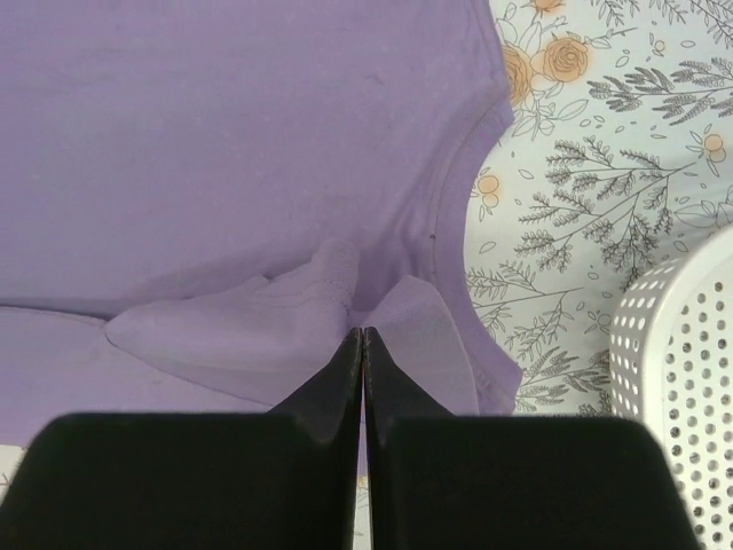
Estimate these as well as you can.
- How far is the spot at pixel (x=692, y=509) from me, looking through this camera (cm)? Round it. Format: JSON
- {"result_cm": 29}
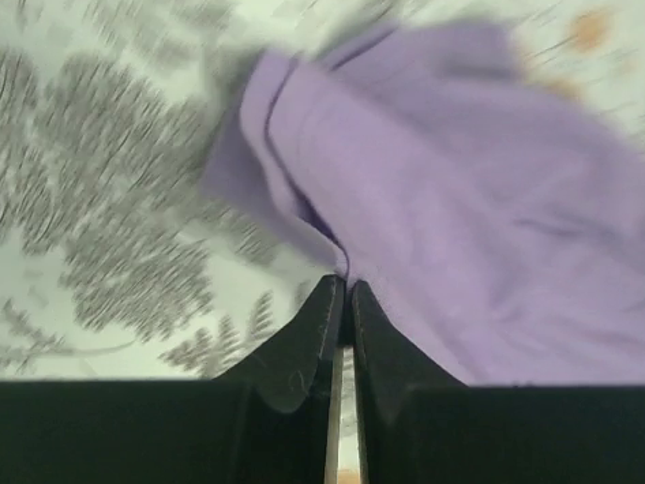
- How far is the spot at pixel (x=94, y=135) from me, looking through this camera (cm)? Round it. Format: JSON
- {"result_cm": 20}
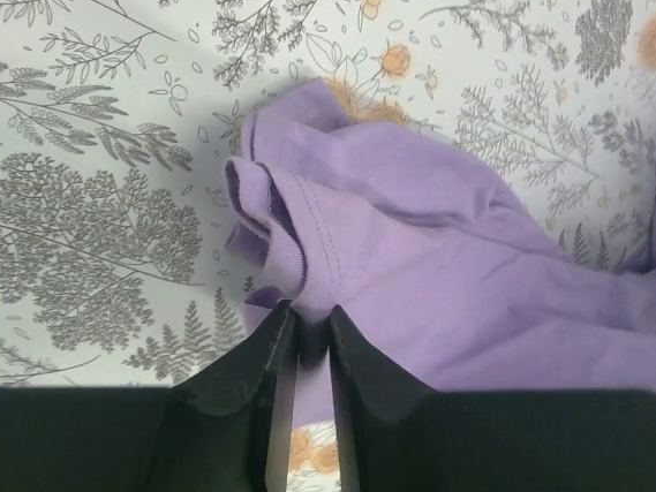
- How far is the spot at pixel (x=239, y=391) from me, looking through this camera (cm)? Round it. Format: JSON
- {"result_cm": 8}
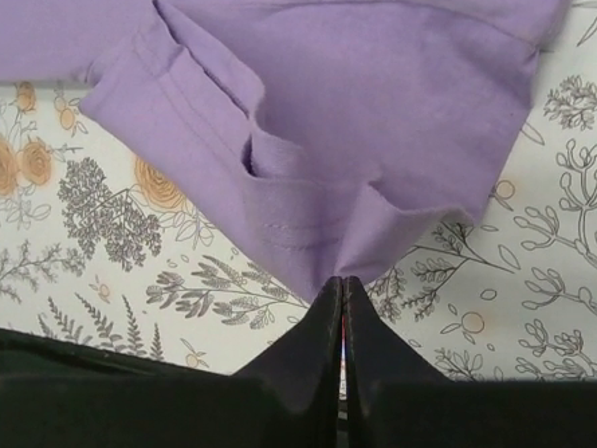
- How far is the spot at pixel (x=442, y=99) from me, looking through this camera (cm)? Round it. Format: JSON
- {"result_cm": 19}
